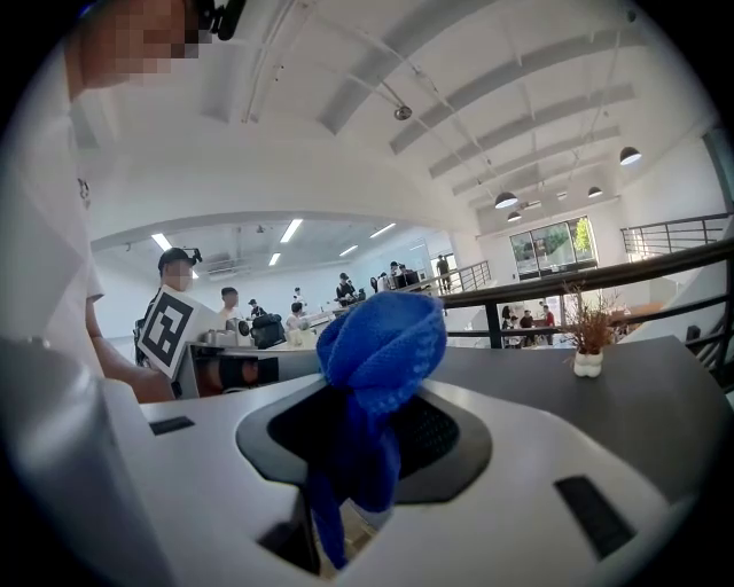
1. How much depth separates pixel (x=360, y=320) from pixel (x=411, y=210)?
a: 308 cm
b: 432 cm
c: 157 cm
d: 220 cm
a: 308 cm
2. How much depth separates pixel (x=369, y=194) from pixel (x=422, y=209)?
a: 94 cm
b: 47 cm
a: 94 cm
3. How far off is the blue cloth near (x=383, y=344) from whoever took this picture?
a: 5 cm
b: 8 cm
b: 8 cm
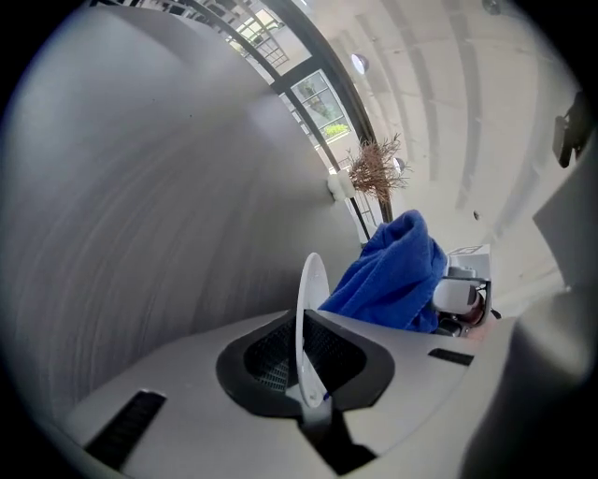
4. How far off is pixel (x=329, y=338) from whoever took this picture?
a: 11 cm
b: 7 cm
b: 7 cm
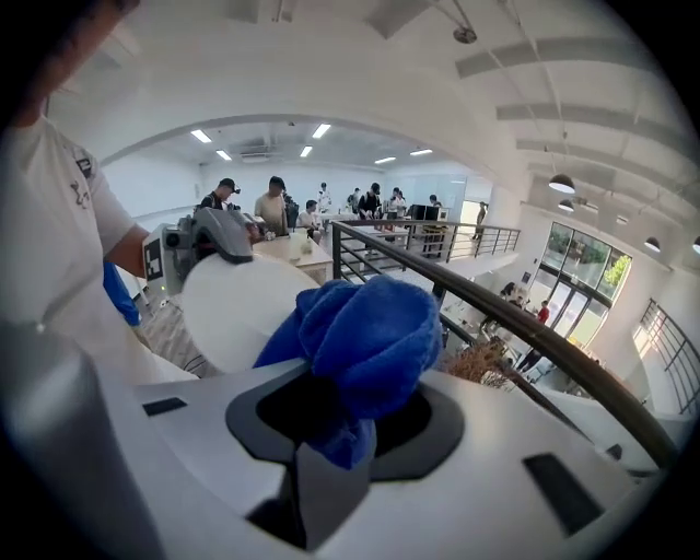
5. How far off is the cloth near (x=366, y=334) from whoever took this picture?
a: 8 cm
b: 15 cm
a: 8 cm
